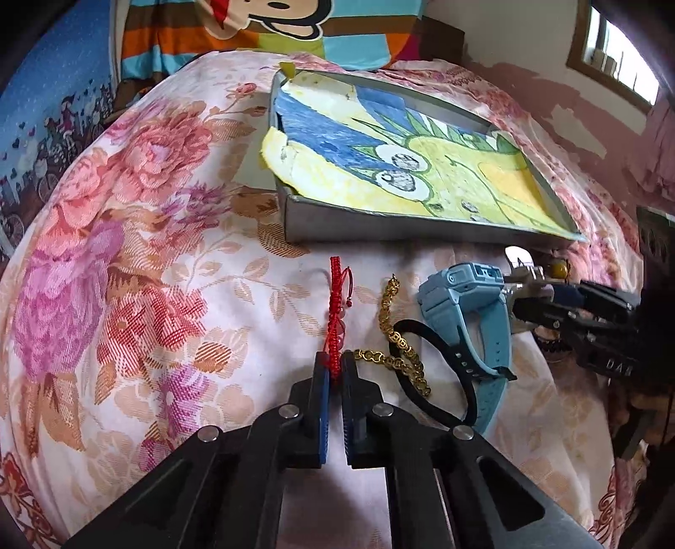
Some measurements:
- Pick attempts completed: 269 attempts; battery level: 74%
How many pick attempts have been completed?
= 269 attempts
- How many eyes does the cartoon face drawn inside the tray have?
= The drawn cartoon face has two eyes.
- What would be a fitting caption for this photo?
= A gripper reaches for a red braided bracelet among other wrist accessories on a flowery bed.
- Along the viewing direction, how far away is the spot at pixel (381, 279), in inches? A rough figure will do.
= 6
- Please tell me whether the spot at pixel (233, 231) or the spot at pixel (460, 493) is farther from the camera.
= spot at pixel (233, 231)
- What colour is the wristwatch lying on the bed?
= The wristwatch is light blue.
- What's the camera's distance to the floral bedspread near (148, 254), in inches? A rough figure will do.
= 5
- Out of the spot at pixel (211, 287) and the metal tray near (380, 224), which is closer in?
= spot at pixel (211, 287)
